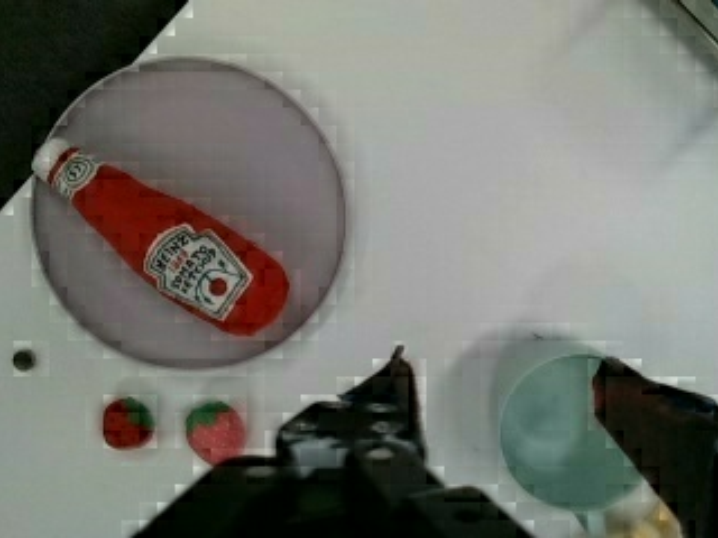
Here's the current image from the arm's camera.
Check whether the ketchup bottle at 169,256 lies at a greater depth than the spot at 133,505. No
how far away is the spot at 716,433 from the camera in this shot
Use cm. 12.4 centimetres
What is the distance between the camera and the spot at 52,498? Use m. 0.578 metres
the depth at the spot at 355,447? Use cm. 11.1 centimetres
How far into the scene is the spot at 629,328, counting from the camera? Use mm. 579 millimetres
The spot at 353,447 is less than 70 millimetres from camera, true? No
